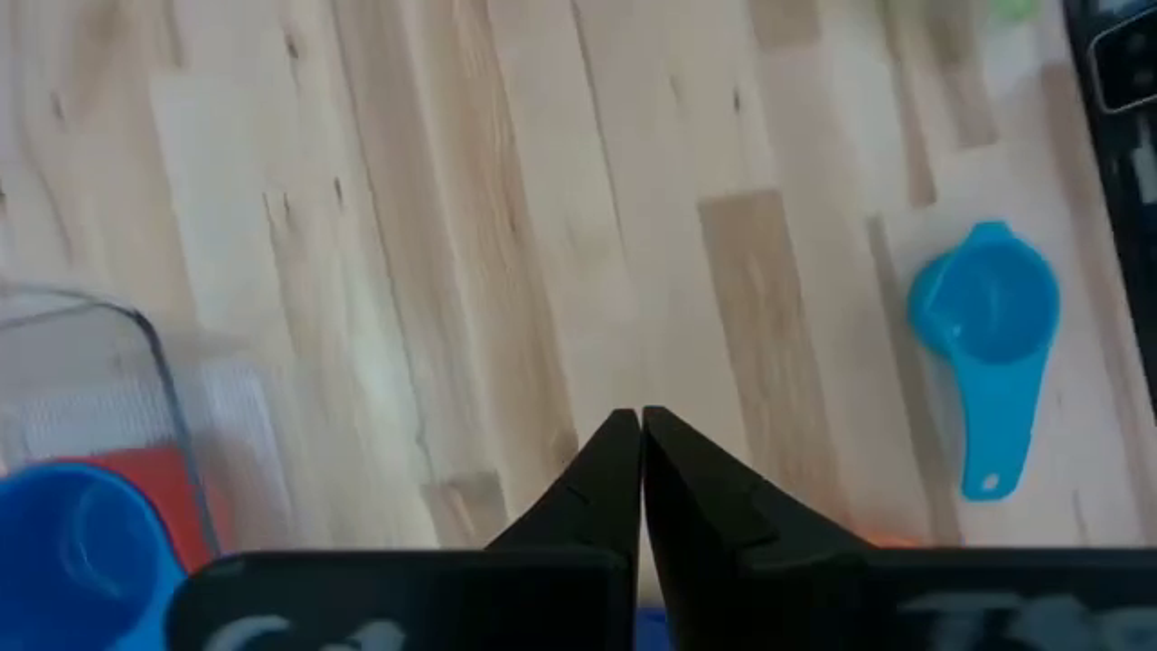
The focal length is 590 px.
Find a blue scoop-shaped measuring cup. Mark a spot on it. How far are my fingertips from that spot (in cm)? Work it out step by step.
Where the fingertips would meet: at (638, 434), depth ≈ 11.0 cm
Blue scoop-shaped measuring cup: at (986, 292), depth ≈ 31.7 cm
Ahead = object depth - fingertip depth = 31.7 - 11.0 = 20.7 cm
Right of the fingertips ≈ 21.0 cm
Down from the fingertips ≈ -4.1 cm
Distance = √(ahead² + right² + down²) = √(20.7² + 21.0² + (-4.1)²) = 29.8 cm
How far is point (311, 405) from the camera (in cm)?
29.6
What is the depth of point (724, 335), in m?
0.31
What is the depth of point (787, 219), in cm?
31.8
